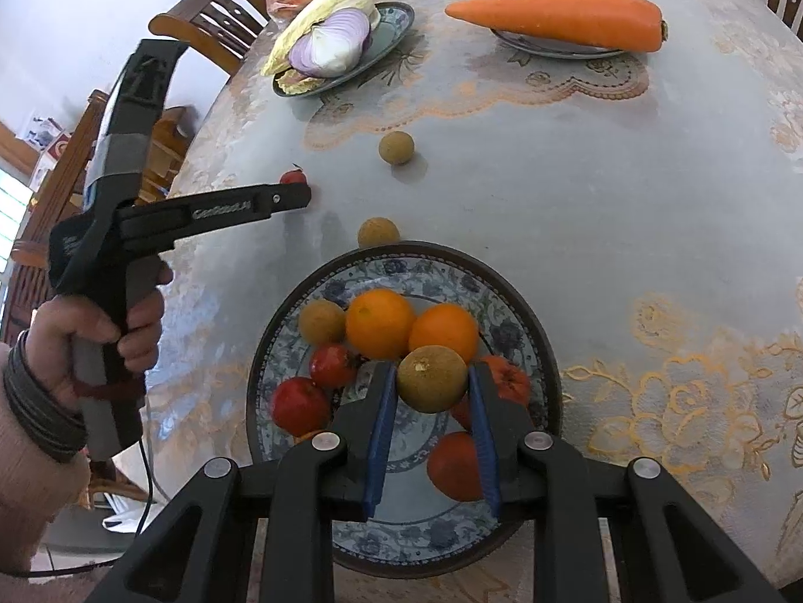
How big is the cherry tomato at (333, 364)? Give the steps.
Actual size ≈ 2.4 cm
Endpoints: (333, 343), (333, 389)
Size in the image = 389 - 343 = 46 px
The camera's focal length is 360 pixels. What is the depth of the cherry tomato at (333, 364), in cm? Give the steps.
Depth = focal length · actual size / size in the image = 360 · 2.4 / 46 = 18.8 cm
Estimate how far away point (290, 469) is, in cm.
6.6
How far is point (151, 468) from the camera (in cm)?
22.8
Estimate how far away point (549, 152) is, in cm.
21.1
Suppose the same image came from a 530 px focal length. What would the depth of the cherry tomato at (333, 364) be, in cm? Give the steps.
Depth = focal length · actual size / size in the image = 530 · 2.4 / 46 = 27.7 cm
